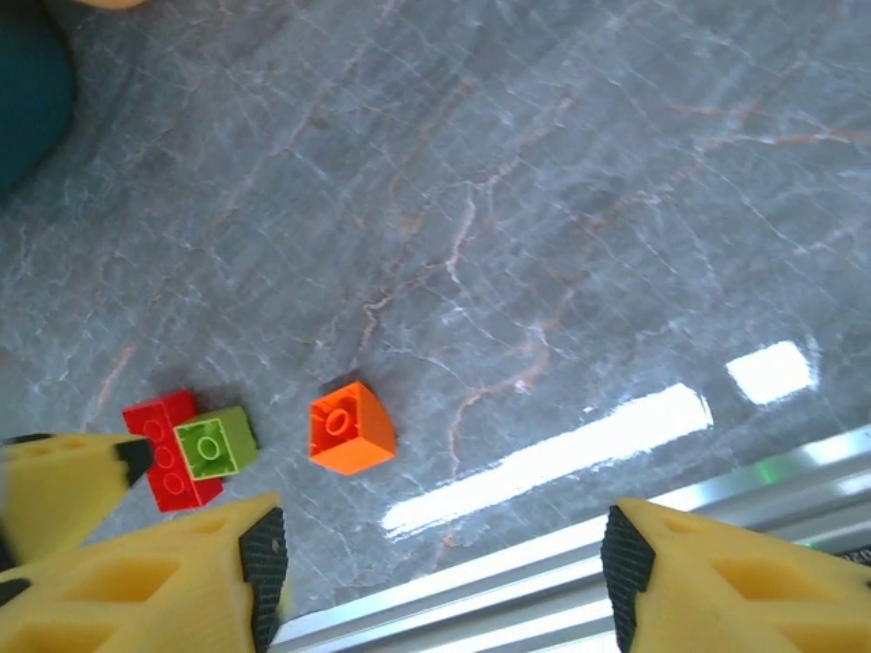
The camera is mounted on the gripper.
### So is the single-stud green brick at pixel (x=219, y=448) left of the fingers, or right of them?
left

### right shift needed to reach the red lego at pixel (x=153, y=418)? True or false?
false

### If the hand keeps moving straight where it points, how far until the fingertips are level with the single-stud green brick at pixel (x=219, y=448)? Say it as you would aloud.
fifteen centimetres

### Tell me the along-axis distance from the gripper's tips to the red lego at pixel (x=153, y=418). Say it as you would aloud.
seventeen centimetres

